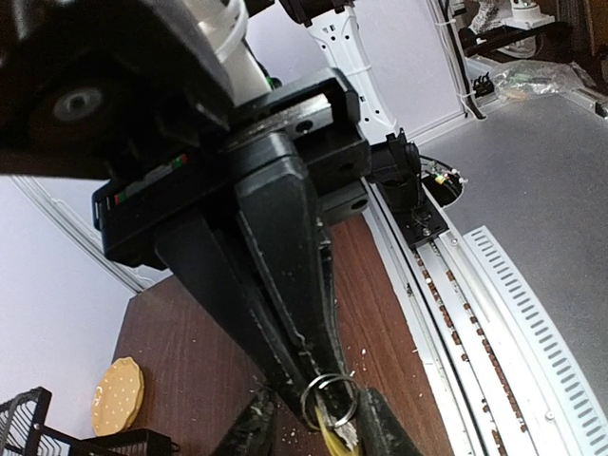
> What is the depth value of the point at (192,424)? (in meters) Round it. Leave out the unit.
0.43
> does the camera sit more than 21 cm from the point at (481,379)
Yes
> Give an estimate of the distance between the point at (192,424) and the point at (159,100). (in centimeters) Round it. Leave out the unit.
54
